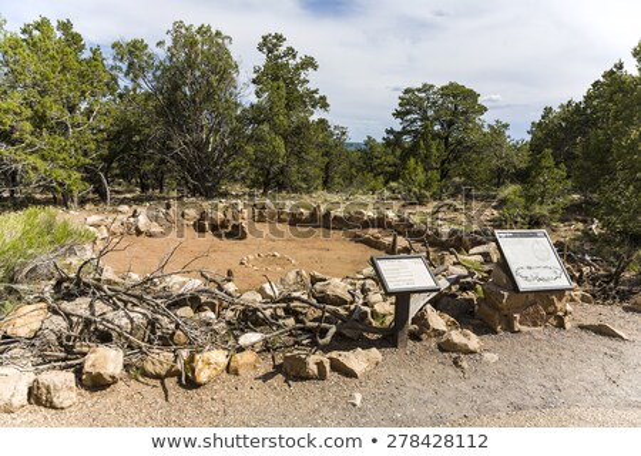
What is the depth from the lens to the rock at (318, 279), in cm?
609.4
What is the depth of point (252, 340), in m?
4.17
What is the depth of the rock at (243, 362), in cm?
391.0
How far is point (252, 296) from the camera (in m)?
5.26
